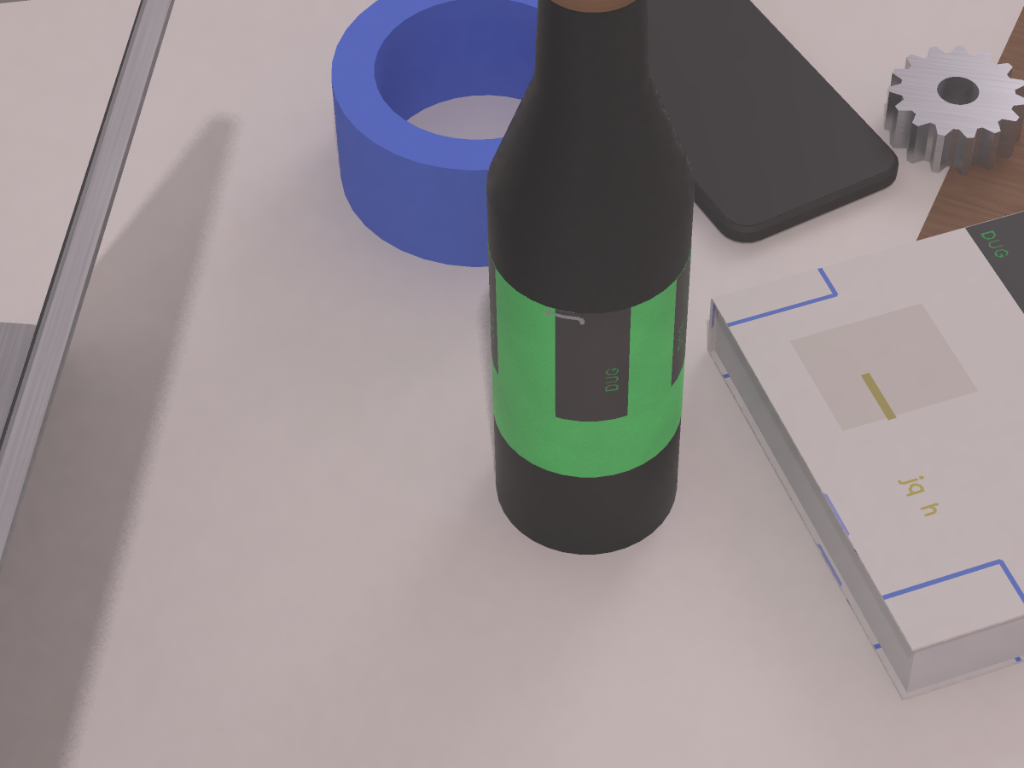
Is the gear at pixel x=955, y=109 nearer to the point the photo was taken from than the point at x=830, y=529? (yes/no) Answer: no
closest to cam between the point at x=968, y=331 and the point at x=643, y=297? Answer: the point at x=643, y=297
Tell me the distance between the point at x=745, y=692 and the gear at pixel x=955, y=109. In mm, please. No need to be exact. Don't use digits. Answer: two hundred fifty-nine millimetres
Estimate the real-world distance between the point at x=695, y=320 and the point at x=830, y=529. In mm, please. No need to be exact. Don't use digits. Answer: one hundred ten millimetres
Quick check: how far is the point at x=992, y=66 from the point at x=643, y=297? In mm, please. No need to be exact. Don't use digits. Answer: two hundred sixty-nine millimetres
Say the depth of the point at x=695, y=320. In mm, please. No need to be exact. Don't use digits. Answer: eight hundred forty-two millimetres
distance from camera to the point at x=950, y=585? In mm, please. No need to be exact. Don't use digits. Answer: seven hundred thirty-one millimetres
